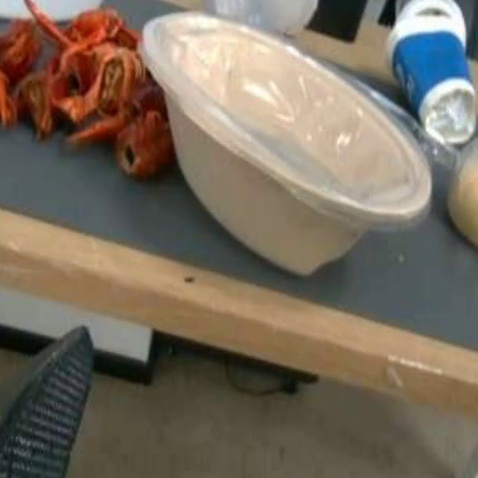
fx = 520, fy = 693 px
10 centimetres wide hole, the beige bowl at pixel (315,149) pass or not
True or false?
False
